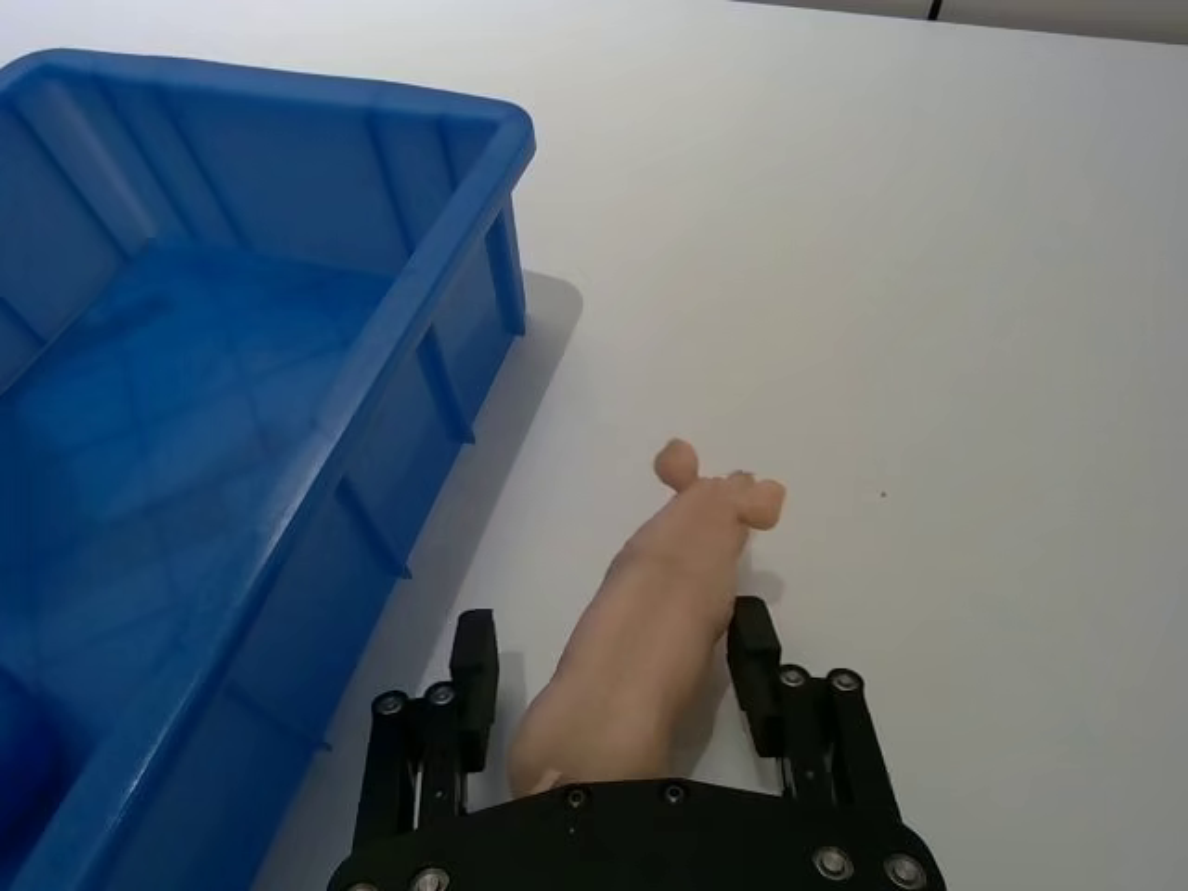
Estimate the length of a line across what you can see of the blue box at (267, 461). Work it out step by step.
Real span ≈ 22.0 cm
Opposite edges: (267, 71), (267, 849)
Span in the image = 849 − 71 = 778 px
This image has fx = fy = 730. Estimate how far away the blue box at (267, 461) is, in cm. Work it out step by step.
Distance = focal length × real span ÷ span in the image = 730 × 22.0 ÷ 778 = 20.6 cm
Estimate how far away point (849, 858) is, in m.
0.101
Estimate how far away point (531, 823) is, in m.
0.108
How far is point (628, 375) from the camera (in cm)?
24.9
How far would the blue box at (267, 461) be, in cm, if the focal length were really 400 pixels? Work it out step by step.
Distance = focal length × real span ÷ span in the image = 400 × 22.0 ÷ 778 = 11.3 cm
